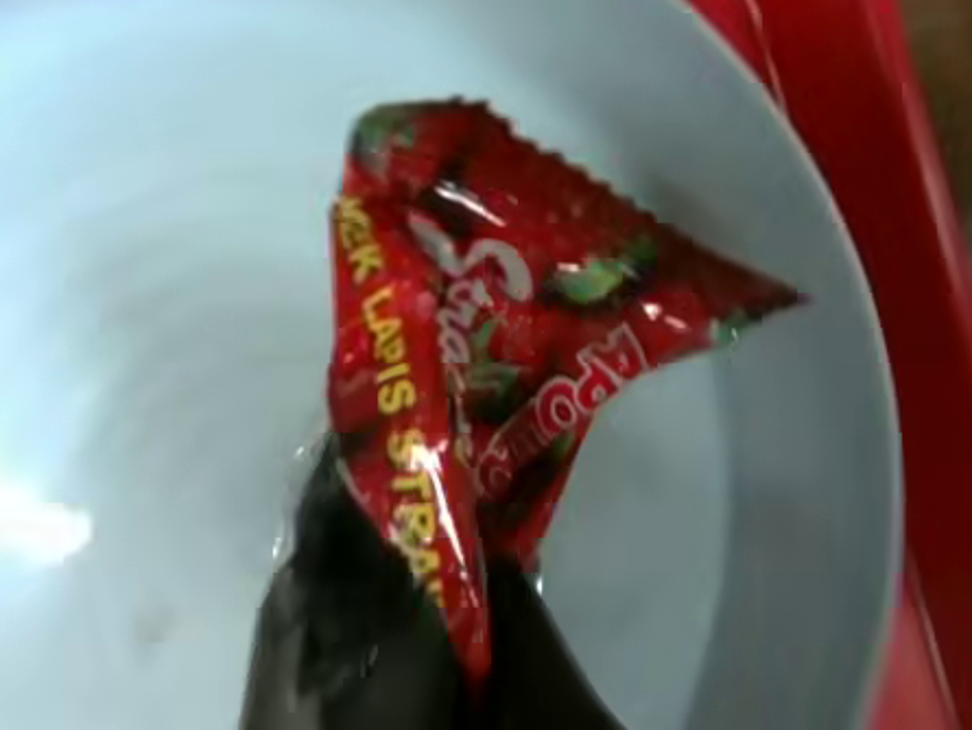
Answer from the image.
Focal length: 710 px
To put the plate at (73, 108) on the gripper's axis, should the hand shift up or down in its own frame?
For pointing at the plate at (73, 108), the required vertical shift in the tool frame is up.
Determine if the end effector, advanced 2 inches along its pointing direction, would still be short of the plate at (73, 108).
Nope.
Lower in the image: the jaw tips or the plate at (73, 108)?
The jaw tips are lower in the image.
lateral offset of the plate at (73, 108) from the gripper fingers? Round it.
The off-center distance of the plate at (73, 108) from the gripper centerline is 2 inches to the left.
